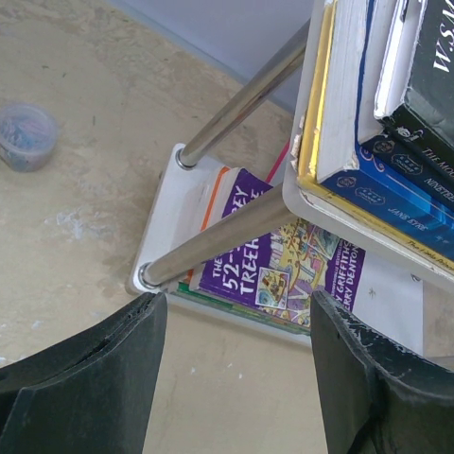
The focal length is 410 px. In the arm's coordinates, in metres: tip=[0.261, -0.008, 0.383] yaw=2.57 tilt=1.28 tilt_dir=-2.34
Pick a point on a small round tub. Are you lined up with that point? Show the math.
Small round tub: at (24, 135)
Spot straight below the gripper: (58, 361)
Error right in the image ≈ -0.083 m
Error up in the image ≈ 0.226 m
Image right, in the arm's axes = (cos(yaw), sin(yaw)) = (cos(2.57), sin(2.57)) = (-0.841, 0.541)
Image up, in the arm's axes = (-sin(yaw), cos(yaw)) = (-0.541, -0.841)
Move = error right × image right + error up × image up = -0.083 × (-0.841, 0.541) + 0.226 × (-0.541, -0.841) = (-0.052, -0.235) m
Target = tip + move = (0.261, -0.008) + (-0.052, -0.235) = (0.209, -0.243) m
Distance to move = √((-0.052)² + (-0.235)²) = 0.241 m
Lined up (within 0.02 m)? 0.241 ≥ 0.02, so no
